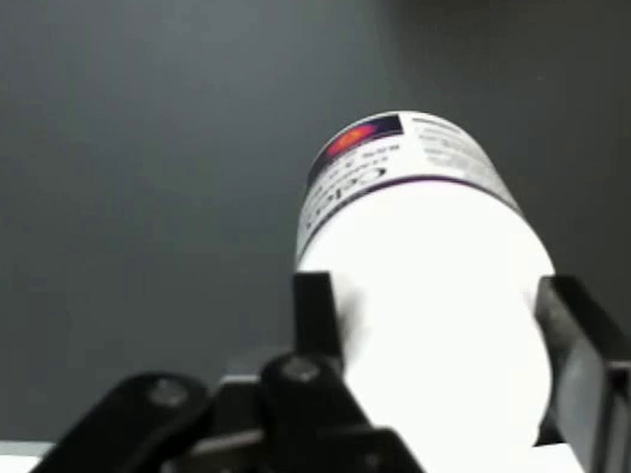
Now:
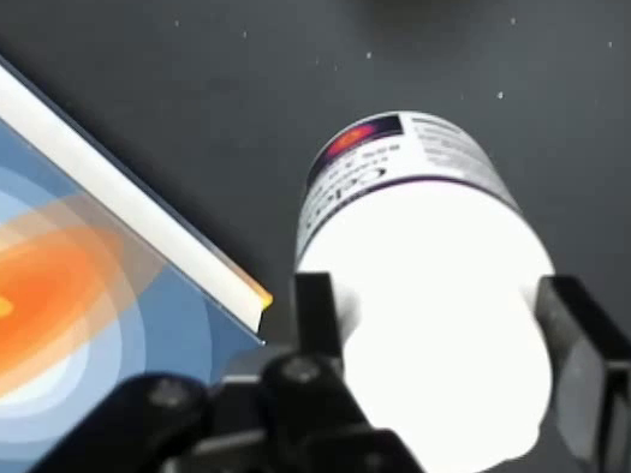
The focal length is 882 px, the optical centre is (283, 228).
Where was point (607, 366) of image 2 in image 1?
on the gripper
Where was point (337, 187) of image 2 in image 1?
moved
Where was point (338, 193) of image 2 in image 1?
moved
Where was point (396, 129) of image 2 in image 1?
moved
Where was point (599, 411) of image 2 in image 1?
on the gripper
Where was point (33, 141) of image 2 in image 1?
out of view
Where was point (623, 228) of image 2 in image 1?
out of view
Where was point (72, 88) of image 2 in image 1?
out of view
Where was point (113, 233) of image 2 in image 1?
out of view
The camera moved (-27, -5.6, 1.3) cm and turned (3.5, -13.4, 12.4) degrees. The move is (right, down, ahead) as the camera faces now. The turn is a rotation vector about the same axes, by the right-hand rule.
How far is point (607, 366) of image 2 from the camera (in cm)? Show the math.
In image 1: it moves with the camera, so can't triangulate
Depth ~ 13.3 cm
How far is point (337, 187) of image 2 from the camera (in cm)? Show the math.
In image 1: it moved, so can't triangulate
Depth ~ 19.4 cm
